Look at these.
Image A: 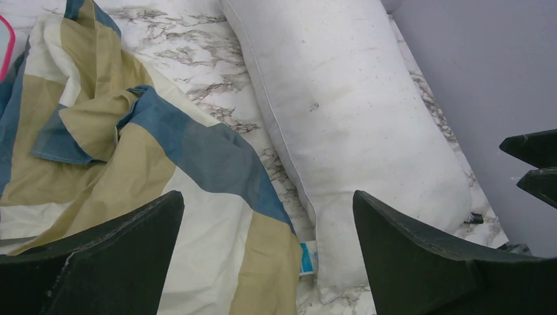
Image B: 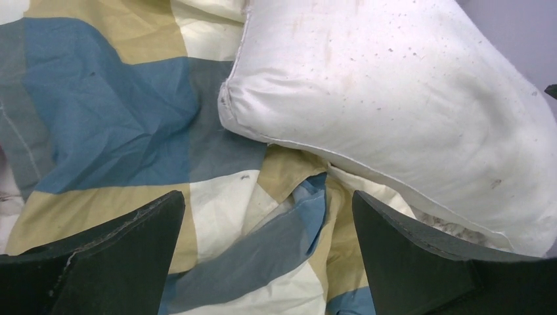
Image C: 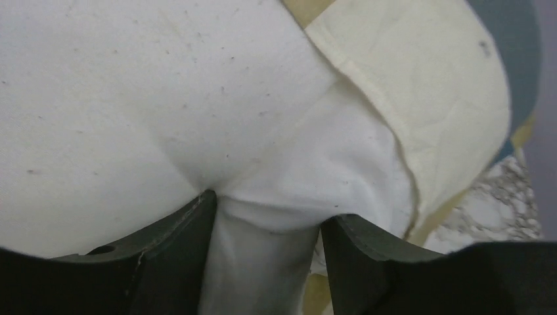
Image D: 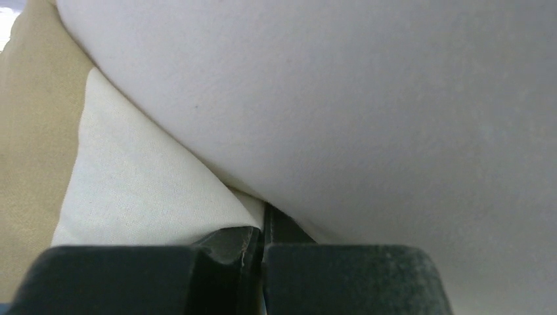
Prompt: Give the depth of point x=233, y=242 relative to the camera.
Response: 81 millimeters

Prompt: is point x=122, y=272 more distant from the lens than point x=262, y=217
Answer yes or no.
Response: no

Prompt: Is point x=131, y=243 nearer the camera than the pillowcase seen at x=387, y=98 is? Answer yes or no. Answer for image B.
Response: yes

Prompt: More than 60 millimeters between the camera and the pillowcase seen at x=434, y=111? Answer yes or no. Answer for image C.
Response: yes

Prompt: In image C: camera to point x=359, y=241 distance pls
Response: 80 millimeters

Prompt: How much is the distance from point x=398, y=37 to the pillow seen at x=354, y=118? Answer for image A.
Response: 602 millimeters

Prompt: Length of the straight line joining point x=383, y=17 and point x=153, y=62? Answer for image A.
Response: 405 millimeters

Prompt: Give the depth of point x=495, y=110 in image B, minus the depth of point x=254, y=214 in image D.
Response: 232 millimeters

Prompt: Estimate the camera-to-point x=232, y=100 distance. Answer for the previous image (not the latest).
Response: 110 millimeters

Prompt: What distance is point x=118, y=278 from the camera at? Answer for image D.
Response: 31 millimeters

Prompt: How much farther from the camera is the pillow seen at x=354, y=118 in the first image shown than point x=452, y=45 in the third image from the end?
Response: 80 millimeters

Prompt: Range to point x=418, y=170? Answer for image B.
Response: 316 millimeters

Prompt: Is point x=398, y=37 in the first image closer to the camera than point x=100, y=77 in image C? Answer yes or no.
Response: no

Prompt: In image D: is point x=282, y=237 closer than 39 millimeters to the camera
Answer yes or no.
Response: no

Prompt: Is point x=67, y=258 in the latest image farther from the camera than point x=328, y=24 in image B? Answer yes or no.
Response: no

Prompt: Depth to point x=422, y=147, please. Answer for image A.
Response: 417 millimeters

